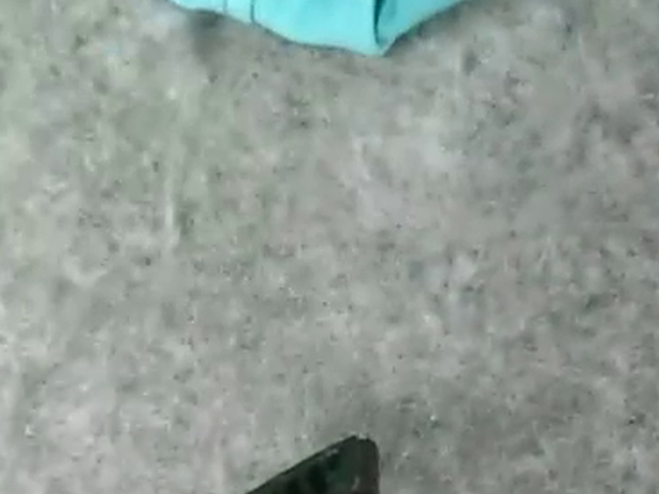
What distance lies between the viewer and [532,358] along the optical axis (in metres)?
0.137

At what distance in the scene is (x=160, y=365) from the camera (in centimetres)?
13.4

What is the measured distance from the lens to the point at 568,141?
0.142m

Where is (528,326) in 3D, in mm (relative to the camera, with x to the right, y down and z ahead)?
(35, 14, 138)

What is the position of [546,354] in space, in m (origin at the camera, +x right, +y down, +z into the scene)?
(0.038, 0.019, 0.138)

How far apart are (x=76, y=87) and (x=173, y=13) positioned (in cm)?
2.0

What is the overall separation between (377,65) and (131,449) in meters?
0.076

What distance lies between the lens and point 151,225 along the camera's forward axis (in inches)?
5.38

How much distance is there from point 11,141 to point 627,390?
111mm

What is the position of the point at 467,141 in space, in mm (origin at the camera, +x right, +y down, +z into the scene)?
(24, -18, 141)

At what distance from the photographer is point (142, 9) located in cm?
14.0

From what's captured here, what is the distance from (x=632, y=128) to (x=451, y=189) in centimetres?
3.5

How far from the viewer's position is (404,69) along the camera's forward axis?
0.142 metres

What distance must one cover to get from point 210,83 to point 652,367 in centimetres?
9.1

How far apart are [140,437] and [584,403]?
75 millimetres

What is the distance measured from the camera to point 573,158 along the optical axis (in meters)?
0.142

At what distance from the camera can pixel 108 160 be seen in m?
0.137

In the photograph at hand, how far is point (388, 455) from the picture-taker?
134 millimetres
